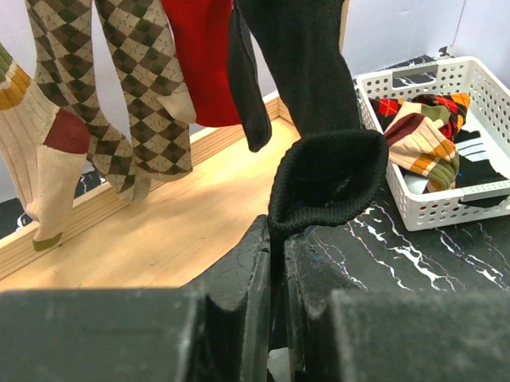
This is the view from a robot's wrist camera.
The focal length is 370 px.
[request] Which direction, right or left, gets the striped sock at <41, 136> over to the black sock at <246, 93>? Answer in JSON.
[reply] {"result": "right"}
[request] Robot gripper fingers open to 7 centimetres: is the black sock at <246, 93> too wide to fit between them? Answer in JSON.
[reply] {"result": false}
